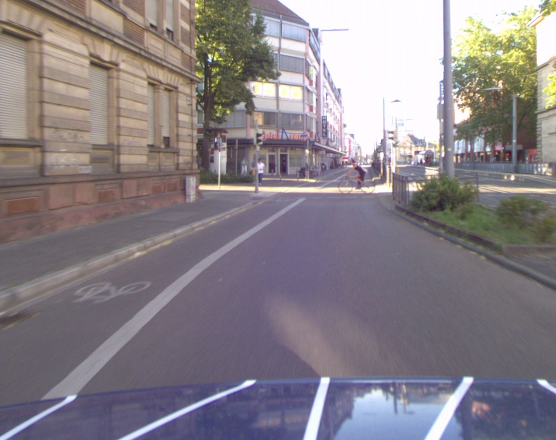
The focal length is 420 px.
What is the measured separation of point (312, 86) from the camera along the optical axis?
47.6 m

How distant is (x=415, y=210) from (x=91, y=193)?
797 cm

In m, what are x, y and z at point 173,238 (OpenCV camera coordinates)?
(-2.18, 0.35, 9.60)

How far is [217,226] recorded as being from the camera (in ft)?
38.9

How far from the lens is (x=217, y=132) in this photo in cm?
3422

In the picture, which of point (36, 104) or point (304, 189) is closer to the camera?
point (36, 104)

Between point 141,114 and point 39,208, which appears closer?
point 39,208

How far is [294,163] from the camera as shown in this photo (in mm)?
44611

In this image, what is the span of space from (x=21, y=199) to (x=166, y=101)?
7.28m

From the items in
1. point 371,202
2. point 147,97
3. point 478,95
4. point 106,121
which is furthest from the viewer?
point 478,95

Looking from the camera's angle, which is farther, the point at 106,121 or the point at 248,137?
the point at 248,137

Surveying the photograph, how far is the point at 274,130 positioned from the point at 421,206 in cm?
3364

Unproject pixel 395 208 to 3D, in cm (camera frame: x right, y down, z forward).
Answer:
(425, -40, 1465)

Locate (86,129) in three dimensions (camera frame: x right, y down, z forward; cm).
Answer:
(-451, -221, 1053)

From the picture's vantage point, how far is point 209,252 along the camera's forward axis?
28.1 feet

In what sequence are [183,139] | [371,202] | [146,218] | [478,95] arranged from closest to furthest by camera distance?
[146,218], [183,139], [371,202], [478,95]

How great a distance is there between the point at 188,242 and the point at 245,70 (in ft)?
78.5

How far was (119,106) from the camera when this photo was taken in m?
11.9

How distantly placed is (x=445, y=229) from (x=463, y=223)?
72 cm

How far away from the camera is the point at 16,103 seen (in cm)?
896

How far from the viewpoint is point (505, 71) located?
1665 inches

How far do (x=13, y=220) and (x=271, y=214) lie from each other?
22.4 feet

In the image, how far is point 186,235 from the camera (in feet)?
33.5
